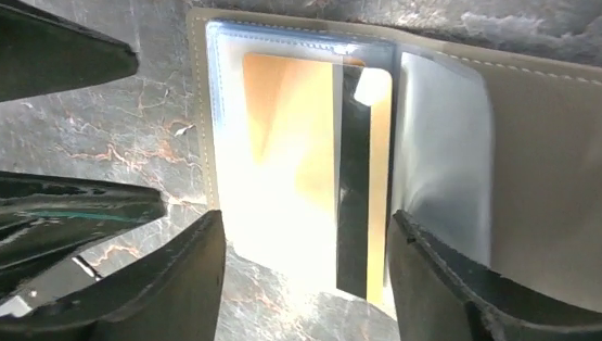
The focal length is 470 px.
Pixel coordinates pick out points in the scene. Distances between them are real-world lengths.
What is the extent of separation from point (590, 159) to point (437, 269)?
6.0 centimetres

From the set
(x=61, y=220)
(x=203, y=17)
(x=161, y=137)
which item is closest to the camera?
(x=61, y=220)

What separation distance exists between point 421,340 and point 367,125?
0.06 metres

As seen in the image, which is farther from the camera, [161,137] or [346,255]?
[161,137]

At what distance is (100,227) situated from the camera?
0.480 ft

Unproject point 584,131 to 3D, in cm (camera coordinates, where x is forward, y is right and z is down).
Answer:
(11.9, 7.4, -1.0)

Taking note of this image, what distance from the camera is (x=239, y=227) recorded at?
0.20 metres

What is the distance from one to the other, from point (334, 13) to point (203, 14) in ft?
0.19

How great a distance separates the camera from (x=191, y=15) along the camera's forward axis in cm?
18.4

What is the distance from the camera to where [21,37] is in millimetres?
162

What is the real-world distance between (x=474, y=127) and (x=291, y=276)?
11.1 centimetres

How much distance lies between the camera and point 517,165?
0.433 feet

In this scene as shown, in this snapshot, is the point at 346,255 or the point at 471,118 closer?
the point at 471,118

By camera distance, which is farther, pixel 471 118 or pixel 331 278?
pixel 331 278

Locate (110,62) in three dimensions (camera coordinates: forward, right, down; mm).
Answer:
(182, -74, -42)

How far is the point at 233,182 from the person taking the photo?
187mm

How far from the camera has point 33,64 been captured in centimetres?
17.3

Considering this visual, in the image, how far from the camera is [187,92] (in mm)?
202

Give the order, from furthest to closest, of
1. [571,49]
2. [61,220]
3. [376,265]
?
1. [376,265]
2. [61,220]
3. [571,49]

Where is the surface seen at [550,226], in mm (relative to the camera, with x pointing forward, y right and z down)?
(133, 72, 16)

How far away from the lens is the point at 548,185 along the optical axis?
5.09 inches

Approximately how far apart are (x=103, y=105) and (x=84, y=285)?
0.16 meters
